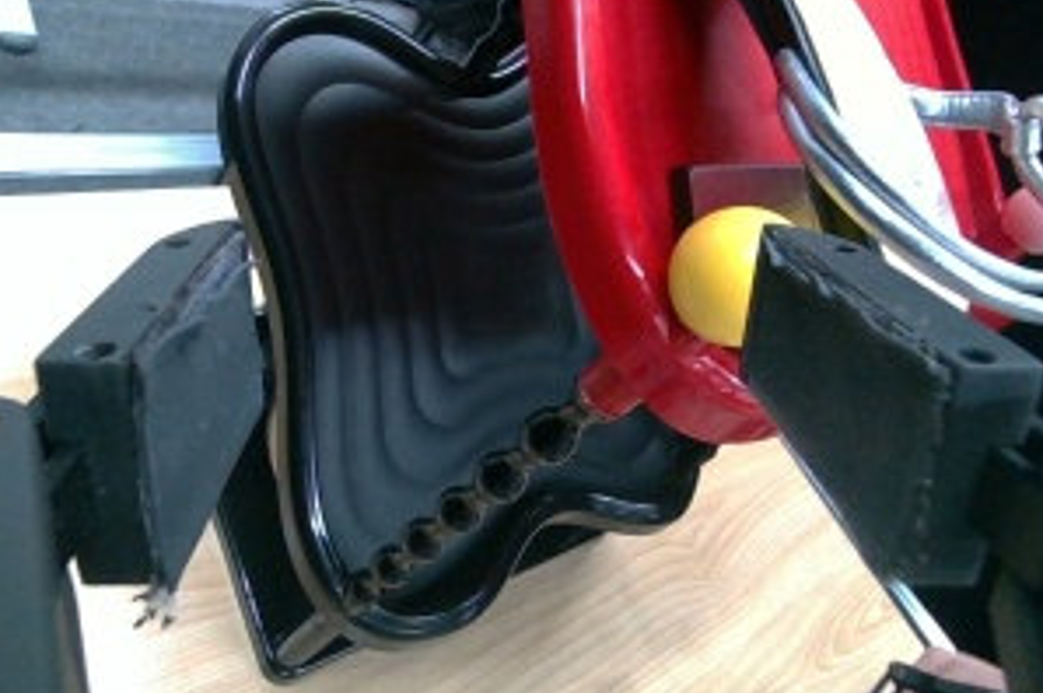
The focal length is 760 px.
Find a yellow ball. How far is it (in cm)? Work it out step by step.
Pixel: (708, 274)
Opposite edges: (694, 332), (740, 207)
Apparent size = √((740 - 694)² + (332 - 207)²) = 133 px
Physical size ≈ 3.0 cm
Distance = focal length × physical size / apparent size = 760 × 3.0 / 133 = 17.1 cm
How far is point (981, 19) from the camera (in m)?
1.066
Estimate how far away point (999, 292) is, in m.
0.134
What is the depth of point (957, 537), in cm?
7.6
